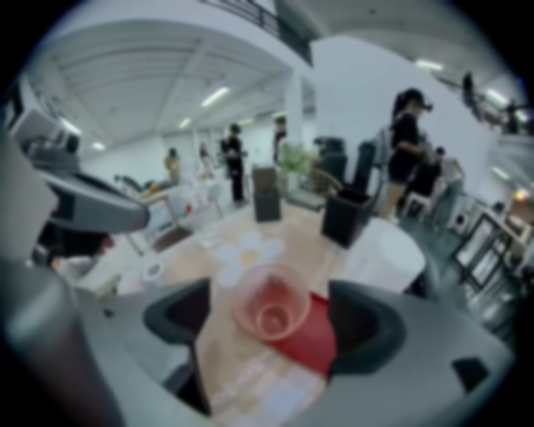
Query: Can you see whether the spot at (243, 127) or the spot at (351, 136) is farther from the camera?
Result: The spot at (243, 127).
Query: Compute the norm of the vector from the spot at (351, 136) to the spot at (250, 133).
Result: Approximately 3.99m.
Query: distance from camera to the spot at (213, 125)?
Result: Approximately 4.13m.
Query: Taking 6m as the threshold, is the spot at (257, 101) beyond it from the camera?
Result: No.
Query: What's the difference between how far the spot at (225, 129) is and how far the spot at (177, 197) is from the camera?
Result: Approximately 3.01m.
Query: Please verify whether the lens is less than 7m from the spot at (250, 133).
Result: Yes.
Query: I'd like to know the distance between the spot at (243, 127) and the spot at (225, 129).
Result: Approximately 0.73m.
